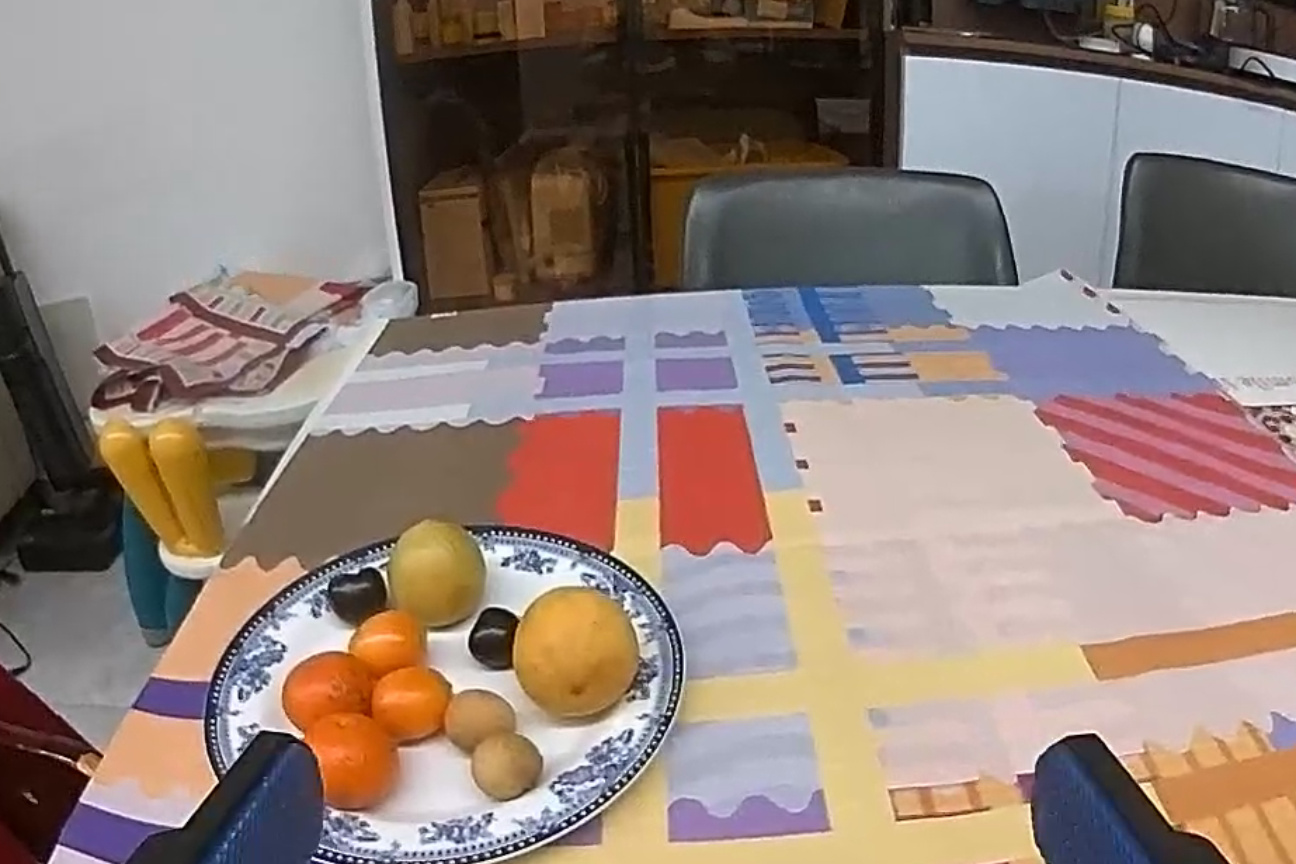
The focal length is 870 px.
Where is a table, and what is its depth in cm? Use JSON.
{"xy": [968, 554], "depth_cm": 45.8}
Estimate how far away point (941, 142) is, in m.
1.262
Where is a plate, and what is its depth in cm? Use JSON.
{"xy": [610, 790], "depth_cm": 31.4}
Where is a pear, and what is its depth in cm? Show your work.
Location: (435, 573)
Endpoints: (437, 520), (437, 628)
Span in the image = 628 - 520 = 108 px
True span ≈ 5.2 cm
Distance = focal length * true span / span in the image = 870 * 5.2 / 108 = 41.9 cm
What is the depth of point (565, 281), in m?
1.569
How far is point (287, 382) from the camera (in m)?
1.323
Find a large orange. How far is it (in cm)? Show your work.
Location: (576, 649)
Endpoints: (576, 586), (576, 718)
Span in the image = 718 - 586 = 132 px
True span ≈ 5.4 cm
Distance = focal length * true span / span in the image = 870 * 5.4 / 132 = 35.6 cm
